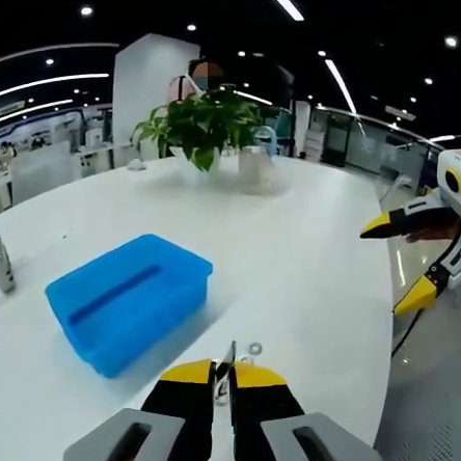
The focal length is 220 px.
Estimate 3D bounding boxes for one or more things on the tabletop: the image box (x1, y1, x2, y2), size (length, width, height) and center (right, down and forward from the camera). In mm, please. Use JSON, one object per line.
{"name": "blue plastic tray", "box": [46, 235, 213, 378], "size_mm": [174, 126, 52], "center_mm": [-117, 75, 221]}

